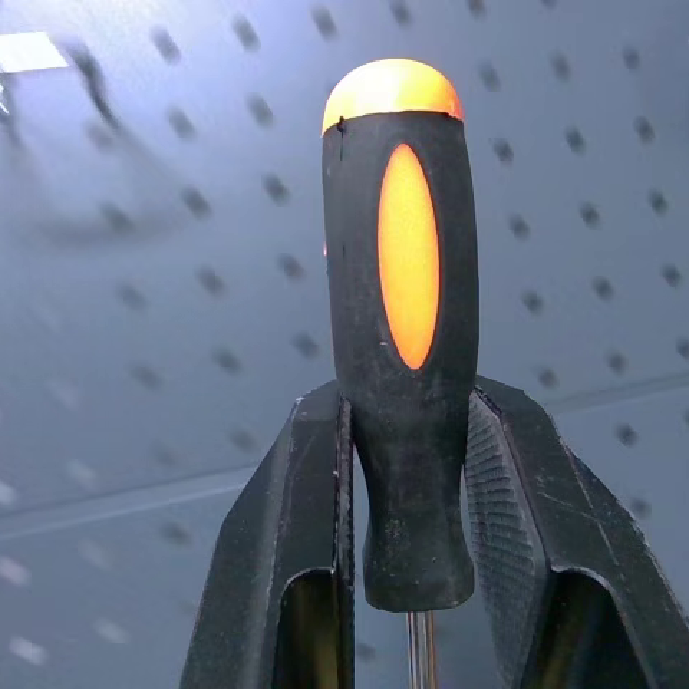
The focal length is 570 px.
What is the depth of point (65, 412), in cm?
19.1
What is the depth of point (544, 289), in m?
0.201
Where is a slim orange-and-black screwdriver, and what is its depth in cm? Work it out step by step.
Pixel: (396, 172)
Endpoints: (338, 377), (476, 369)
Apparent size = sqrt((476 - 338)^2 + (377 - 369)^2) = 138 px
True size ≈ 2.2 cm
Distance = focal length * true size / apparent size = 570 * 2.2 / 138 = 9.1 cm
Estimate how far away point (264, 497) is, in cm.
7.1
